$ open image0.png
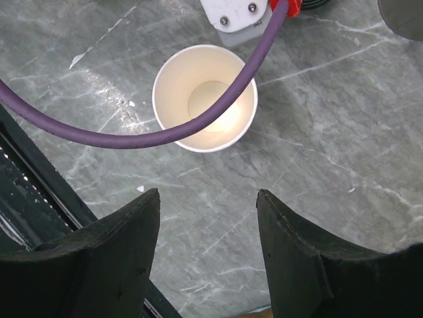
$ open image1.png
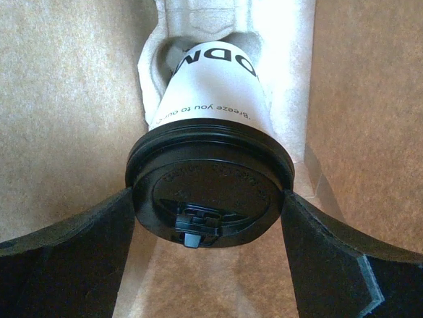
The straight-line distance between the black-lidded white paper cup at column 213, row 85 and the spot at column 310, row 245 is 98 mm.
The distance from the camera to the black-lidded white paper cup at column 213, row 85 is 157 mm.
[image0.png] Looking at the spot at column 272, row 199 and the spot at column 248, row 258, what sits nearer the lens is the spot at column 272, row 199.
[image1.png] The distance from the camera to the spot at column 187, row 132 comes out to 123 mm.
